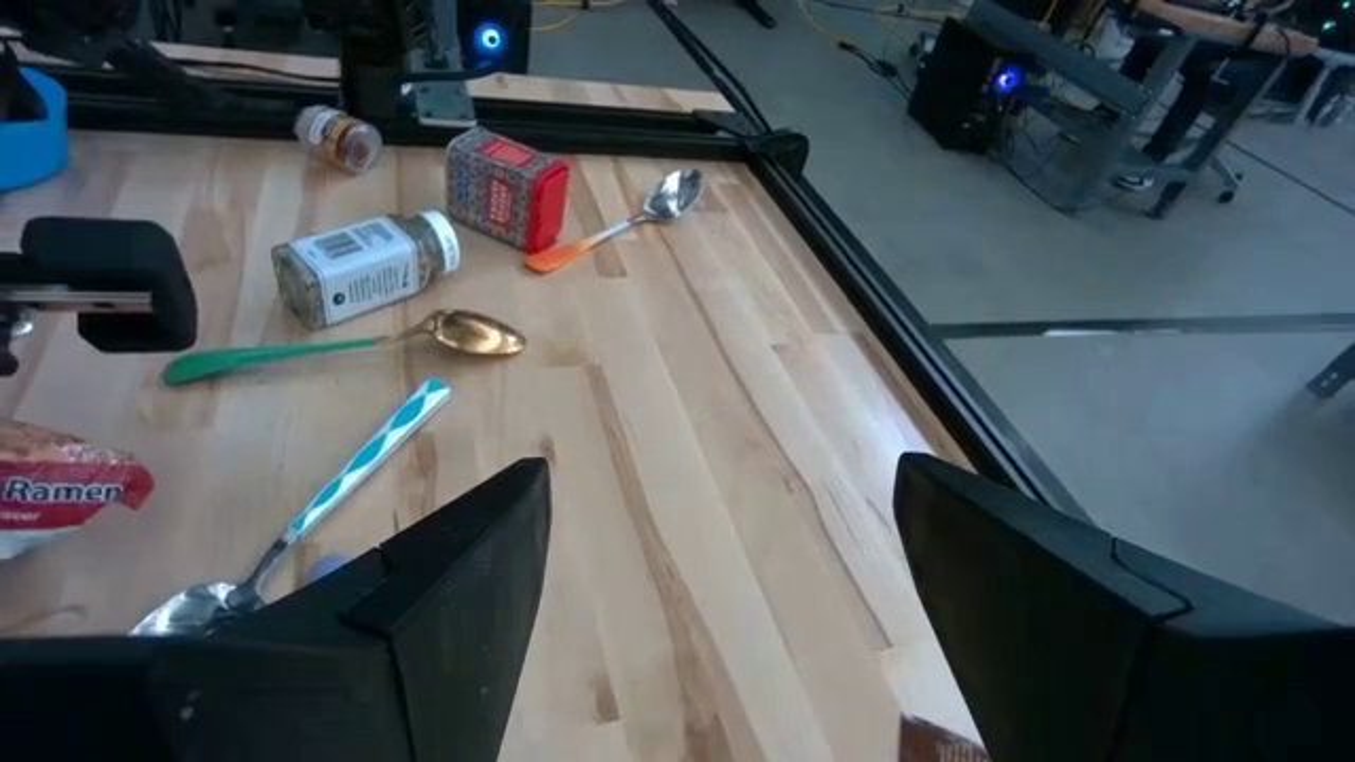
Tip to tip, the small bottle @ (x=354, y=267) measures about 4 in.
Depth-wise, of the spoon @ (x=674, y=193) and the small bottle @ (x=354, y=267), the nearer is the small bottle.
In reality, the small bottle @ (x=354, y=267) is 2 in wide.
